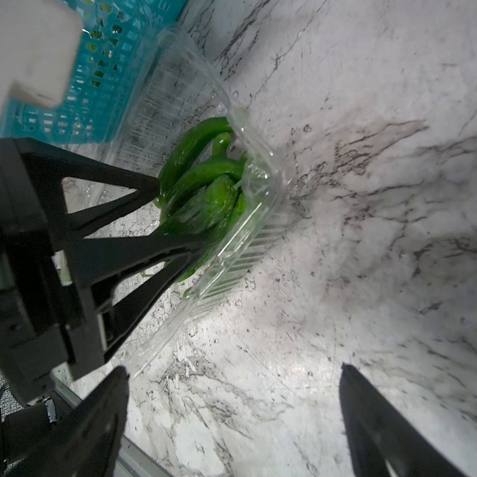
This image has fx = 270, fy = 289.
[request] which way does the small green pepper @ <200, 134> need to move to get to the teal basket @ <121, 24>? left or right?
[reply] left
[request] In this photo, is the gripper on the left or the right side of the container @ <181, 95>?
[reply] right
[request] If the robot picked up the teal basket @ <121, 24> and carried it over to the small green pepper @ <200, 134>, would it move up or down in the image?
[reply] down
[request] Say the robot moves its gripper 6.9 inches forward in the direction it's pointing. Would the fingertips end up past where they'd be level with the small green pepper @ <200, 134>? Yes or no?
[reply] yes
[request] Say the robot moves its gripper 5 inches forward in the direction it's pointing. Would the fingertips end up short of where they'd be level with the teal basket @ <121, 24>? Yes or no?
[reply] yes
